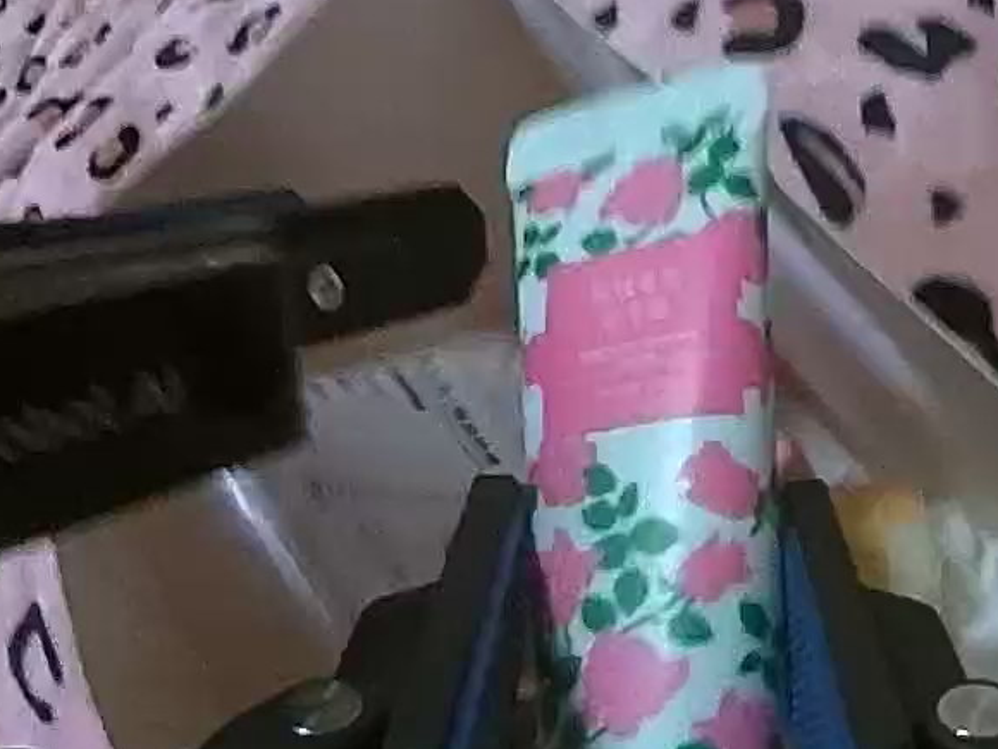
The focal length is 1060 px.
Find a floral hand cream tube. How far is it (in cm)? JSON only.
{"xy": [656, 431], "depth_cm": 11.3}
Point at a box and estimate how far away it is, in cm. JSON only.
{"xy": [389, 52], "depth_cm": 19.2}
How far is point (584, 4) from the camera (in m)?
0.425
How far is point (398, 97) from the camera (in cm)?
19.6
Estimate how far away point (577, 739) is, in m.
0.096
